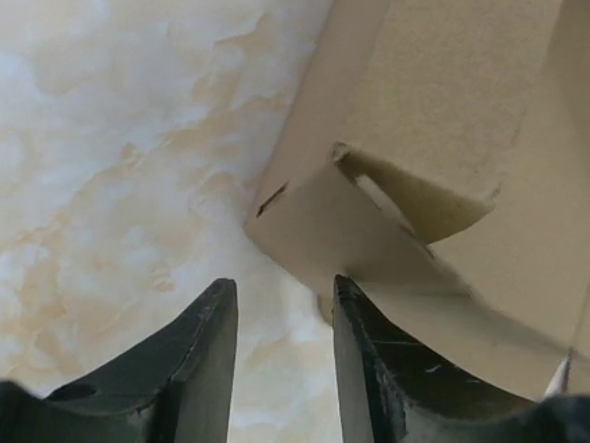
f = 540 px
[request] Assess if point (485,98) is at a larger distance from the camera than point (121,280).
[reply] no
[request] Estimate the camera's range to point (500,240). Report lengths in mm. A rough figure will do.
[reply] Relative to the camera, point (500,240) sits at a depth of 242 mm.
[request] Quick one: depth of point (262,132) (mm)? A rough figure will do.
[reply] The depth of point (262,132) is 222 mm.
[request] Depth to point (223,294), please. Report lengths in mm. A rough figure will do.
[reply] The depth of point (223,294) is 127 mm.
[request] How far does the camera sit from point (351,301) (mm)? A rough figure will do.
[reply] The z-distance from the camera to point (351,301) is 123 mm.
